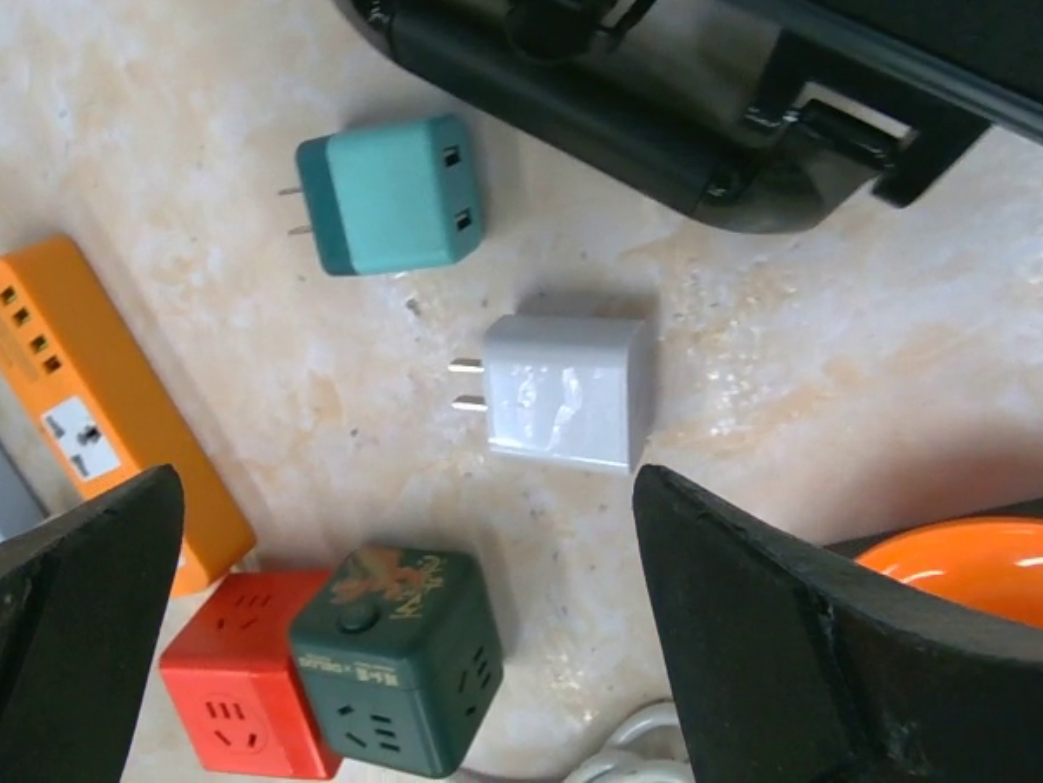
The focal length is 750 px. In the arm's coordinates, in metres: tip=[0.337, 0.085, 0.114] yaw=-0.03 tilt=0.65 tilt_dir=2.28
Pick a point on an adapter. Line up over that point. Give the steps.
Adapter: at (37, 306)
Spot straight below the gripper: (531, 356)
Gap right in the picture ≈ -0.198 m
Gap up in the picture ≈ -0.013 m (as if seen from straight overhead; perspective puts the point's pixel above the landing spot)
Picture right, in the arm's axes = (cos(yaw), sin(yaw)) = (cos(-0.03), sin(-0.03)) = (1.000, -0.030)
Picture up, in the arm's axes = (-sin(yaw), cos(yaw)) = (0.030, 1.000)
Move = gap right × picture right + gap up × picture up = -0.198 × (1.000, -0.030) + (-0.013) × (0.030, 1.000) = (-0.198, -0.007) m
Goal = tip + move = (0.337, 0.085) + (-0.198, -0.007) = (0.139, 0.078) m
Length of the move = √((-0.198)² + (-0.007)²) = 0.198 m
Lined up to begin with (within 0.02 m)? 0.198 ≥ 0.02, so no
